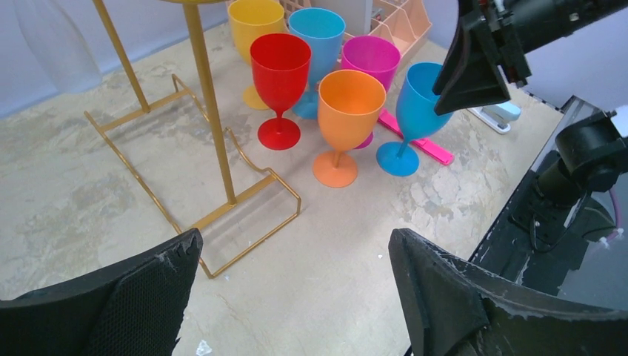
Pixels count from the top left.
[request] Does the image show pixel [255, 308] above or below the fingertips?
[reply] below
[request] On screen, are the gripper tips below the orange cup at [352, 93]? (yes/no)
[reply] yes
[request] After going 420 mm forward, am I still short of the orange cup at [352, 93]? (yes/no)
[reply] no
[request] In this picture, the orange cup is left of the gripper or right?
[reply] right
